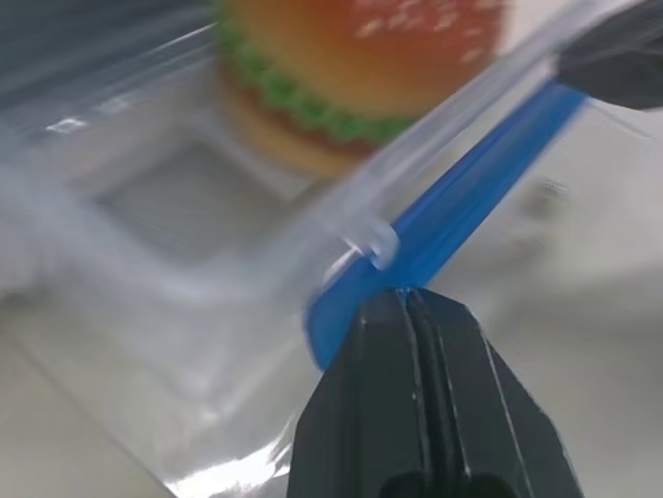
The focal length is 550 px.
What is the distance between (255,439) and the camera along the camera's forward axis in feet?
0.493

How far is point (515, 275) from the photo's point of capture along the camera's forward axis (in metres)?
0.192

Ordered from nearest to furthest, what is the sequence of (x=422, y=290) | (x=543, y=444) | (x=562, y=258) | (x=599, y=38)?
(x=543, y=444)
(x=422, y=290)
(x=599, y=38)
(x=562, y=258)

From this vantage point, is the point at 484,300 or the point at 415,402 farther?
the point at 484,300

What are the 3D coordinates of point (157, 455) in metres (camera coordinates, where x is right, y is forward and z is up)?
(-0.046, 0.145, -0.055)

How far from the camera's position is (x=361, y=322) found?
77 millimetres

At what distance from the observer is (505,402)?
6.3 centimetres

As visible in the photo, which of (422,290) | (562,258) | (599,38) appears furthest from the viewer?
(562,258)

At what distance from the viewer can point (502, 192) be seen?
0.473 ft

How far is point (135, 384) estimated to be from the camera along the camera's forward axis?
0.156 meters

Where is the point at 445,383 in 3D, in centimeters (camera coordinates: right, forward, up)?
(1.4, 6.5, -1.6)

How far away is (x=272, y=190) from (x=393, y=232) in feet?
0.258

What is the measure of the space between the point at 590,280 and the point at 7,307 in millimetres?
190

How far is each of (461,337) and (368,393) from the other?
1.7 cm

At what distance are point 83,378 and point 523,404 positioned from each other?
5.14 inches

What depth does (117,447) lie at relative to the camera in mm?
145

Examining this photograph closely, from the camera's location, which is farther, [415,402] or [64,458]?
[64,458]

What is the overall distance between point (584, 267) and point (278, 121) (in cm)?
12.2

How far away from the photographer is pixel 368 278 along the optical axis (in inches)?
4.43

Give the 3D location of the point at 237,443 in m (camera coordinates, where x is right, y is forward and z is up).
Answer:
(-0.025, 0.149, -0.053)

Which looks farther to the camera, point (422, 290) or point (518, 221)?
point (518, 221)

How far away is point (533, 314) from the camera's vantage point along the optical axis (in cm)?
18.3

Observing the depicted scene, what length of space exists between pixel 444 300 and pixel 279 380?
0.292 ft
